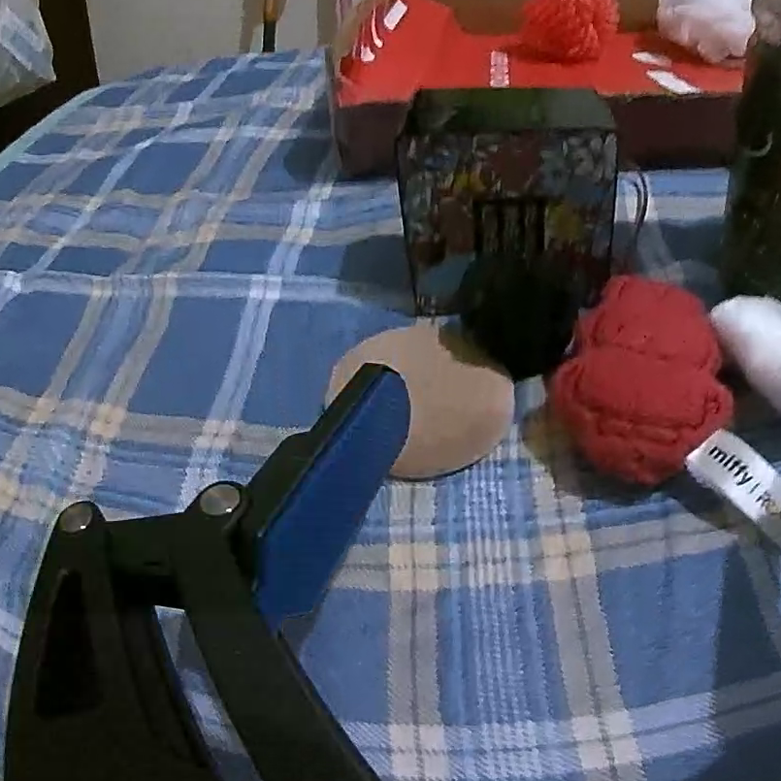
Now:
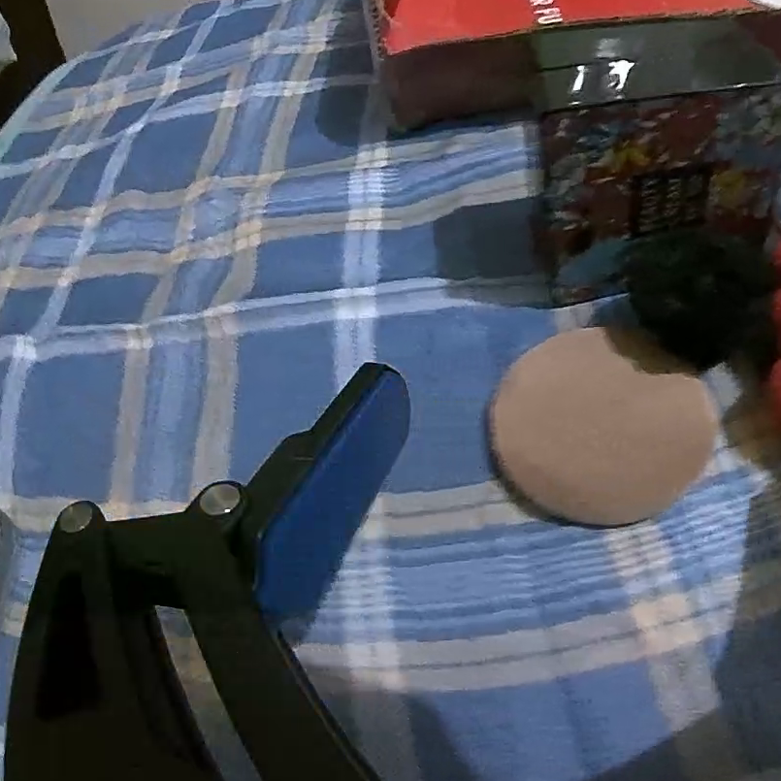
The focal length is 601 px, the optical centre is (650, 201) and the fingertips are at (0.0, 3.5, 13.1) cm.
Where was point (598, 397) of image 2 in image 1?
[415, 376]
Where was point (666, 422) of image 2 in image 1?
[460, 403]
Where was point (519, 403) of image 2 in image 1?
[353, 371]
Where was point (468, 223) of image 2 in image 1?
[375, 248]
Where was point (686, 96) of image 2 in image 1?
[514, 133]
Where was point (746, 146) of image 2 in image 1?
[573, 184]
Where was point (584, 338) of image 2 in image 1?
[423, 332]
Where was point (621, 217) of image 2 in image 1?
[467, 237]
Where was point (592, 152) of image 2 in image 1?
[437, 174]
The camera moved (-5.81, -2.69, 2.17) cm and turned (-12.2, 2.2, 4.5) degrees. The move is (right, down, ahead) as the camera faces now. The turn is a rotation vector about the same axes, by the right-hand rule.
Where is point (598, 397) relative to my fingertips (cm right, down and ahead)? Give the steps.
In image 1: (415, 376)
Lens distortion: too large to triangulate
Depth: about 14.0 cm
Right of the camera: about -1.3 cm
Down from the camera: about 4.8 cm
From the fingertips = (right, down, depth) - fingertips = (-1.3, 4.8, 14.0) - (0.0, 3.5, 13.1) = (-1.3, 1.3, 0.9) cm
Between the fingers? maybe
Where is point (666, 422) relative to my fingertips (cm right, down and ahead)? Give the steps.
In image 1: (460, 403)
Lens distortion: significant, but it mostly cancels in the depth
Corrected for the turn = (460, 403) rotated by (12.2, -2.2, -4.5) degrees = (455, 284)
Parallax in x = 455 - 666 = -211 px
Pixels from centre = 455 - 650 = -195 px
Depth = (focal length * move right - pixels from centre * move ahead) / parallax = (601 * (-5.81) - (-195) * 2.17) / (-211) = (-3491.81 - (-423.15)) / (-211) = -3068.66 / (-211) = 14.5 cm
Right of the camera: about 0.4 cm
Down from the camera: about 5.6 cm
From the fingertips = (right, down, depth) - fingertips = (0.4, 5.6, 14.5) - (0.0, 3.5, 13.1) = (0.4, 2.1, 1.4) cm
Between the fingers? no
